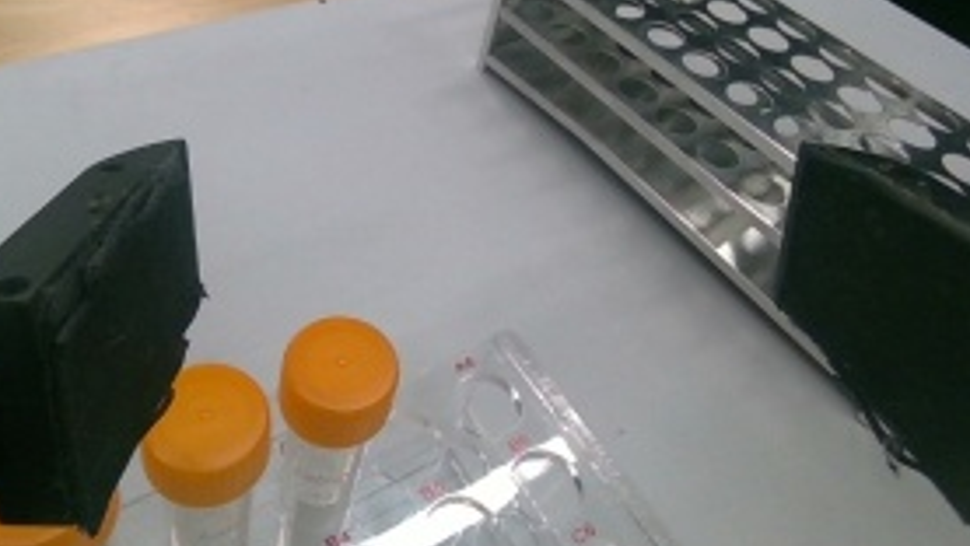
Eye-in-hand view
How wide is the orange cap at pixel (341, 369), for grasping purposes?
around 0.8 inches
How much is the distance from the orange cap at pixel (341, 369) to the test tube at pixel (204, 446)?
around 1.0 inches
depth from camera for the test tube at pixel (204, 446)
around 4.7 inches
